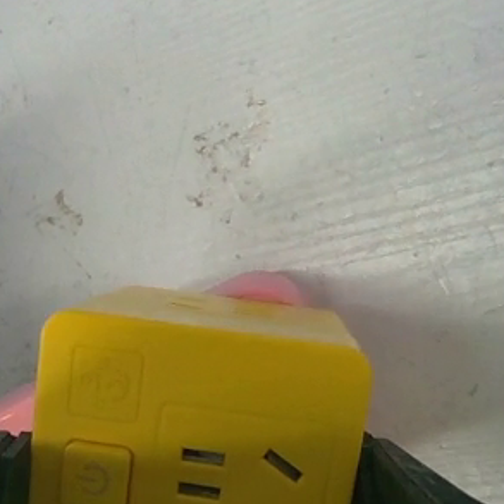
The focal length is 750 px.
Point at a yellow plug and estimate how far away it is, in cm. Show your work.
Pixel: (202, 389)
Opposite edges: (32, 447), (352, 488)
Size in pixels = √((352 − 32)² + (488 − 447)²) = 323 px
Real size ≈ 5.7 cm
Distance = focal length × real size / size in pixels = 750 × 5.7 / 323 = 13.2 cm
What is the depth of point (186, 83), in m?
0.23
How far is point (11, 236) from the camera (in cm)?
27.5
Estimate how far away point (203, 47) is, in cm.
22.4
